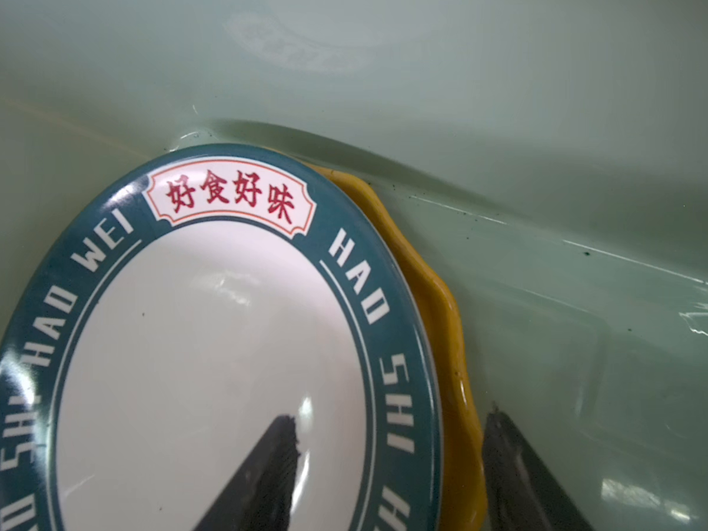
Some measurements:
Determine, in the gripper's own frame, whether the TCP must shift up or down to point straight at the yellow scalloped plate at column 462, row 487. Down
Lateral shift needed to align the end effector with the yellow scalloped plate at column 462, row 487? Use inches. Right: 0.9 in
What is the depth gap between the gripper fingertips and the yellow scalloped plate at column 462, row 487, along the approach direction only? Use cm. 0.7 cm
